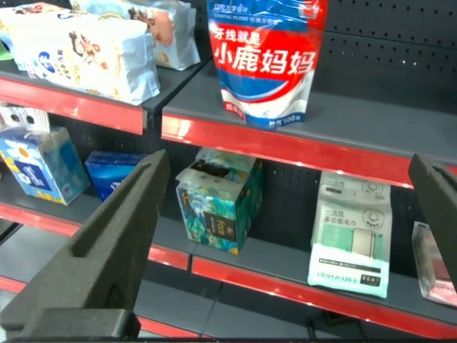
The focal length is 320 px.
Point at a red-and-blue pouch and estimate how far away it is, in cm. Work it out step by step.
Location: (268, 58)
Endpoints: (215, 64), (316, 64)
Apparent span = 316 - 215 = 101 px
Actual span ≈ 13.2 cm
Depth = focal length * actual span / apparent span = 320 * 13.2 / 101 = 41.8 cm
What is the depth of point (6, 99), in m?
0.531
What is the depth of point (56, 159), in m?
0.738
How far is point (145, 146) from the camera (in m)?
0.876
